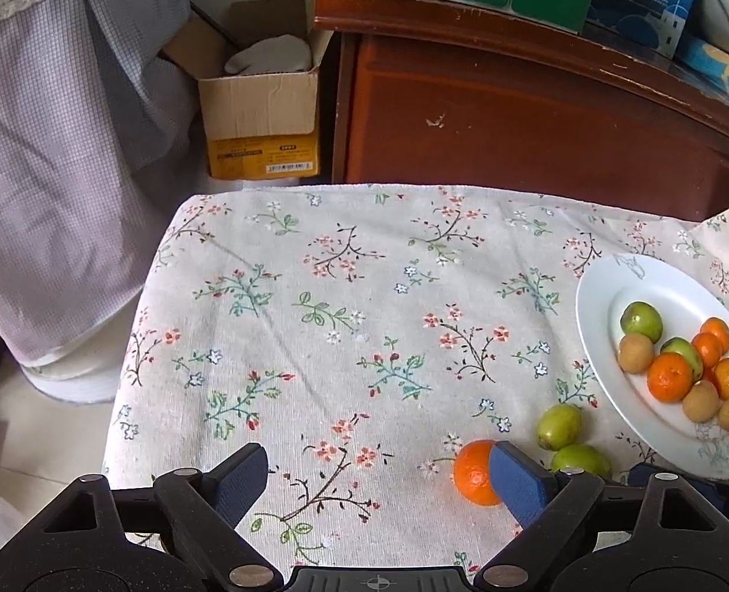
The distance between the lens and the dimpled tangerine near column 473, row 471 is 0.183m.
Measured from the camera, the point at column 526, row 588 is 0.052m away.
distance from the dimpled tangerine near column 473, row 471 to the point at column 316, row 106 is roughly 0.382m
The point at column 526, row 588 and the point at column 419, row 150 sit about 0.326m from each other.
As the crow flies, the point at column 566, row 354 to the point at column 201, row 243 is 0.264m.
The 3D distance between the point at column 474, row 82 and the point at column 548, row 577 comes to 0.316m.
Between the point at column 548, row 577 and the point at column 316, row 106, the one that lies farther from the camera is the point at column 316, row 106.
